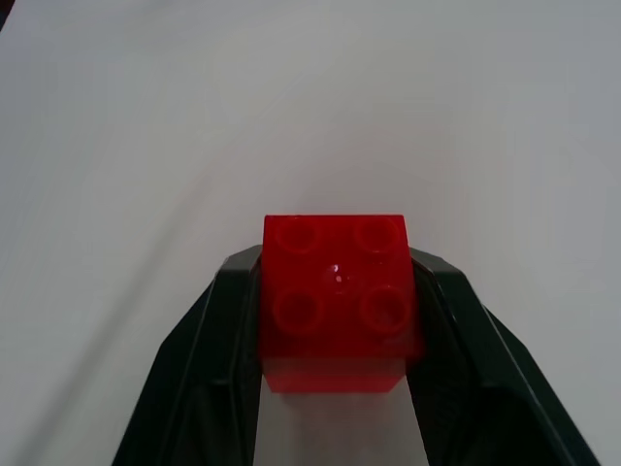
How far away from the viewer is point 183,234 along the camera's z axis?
0.14m

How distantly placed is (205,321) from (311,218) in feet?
0.10

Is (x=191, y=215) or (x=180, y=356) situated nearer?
(x=180, y=356)

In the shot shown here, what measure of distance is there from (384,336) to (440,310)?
0.038 ft

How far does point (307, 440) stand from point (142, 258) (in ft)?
0.27

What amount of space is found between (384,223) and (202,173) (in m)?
0.09

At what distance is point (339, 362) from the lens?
0.240 feet

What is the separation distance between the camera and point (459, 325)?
61 millimetres

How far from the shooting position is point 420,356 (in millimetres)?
71

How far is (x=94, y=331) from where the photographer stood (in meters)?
0.12

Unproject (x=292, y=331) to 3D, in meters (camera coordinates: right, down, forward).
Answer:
(-0.002, 0.018, 0.071)

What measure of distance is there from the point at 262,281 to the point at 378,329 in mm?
24

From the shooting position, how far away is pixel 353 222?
0.261ft

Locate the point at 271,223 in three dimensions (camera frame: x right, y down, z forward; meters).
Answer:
(-0.007, -0.002, 0.081)

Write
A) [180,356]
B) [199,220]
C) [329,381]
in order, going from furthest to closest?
[199,220] > [329,381] > [180,356]

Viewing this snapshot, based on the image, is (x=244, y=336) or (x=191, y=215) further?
(x=191, y=215)

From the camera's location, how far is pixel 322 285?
0.242ft

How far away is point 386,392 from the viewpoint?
8.5cm

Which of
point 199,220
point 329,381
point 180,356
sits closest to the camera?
point 180,356

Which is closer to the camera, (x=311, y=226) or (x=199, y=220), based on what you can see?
(x=311, y=226)

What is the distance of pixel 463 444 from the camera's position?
61mm

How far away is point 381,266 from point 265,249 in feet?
0.08

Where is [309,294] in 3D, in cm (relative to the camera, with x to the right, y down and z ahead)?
(0.1, 1.2, 7.3)
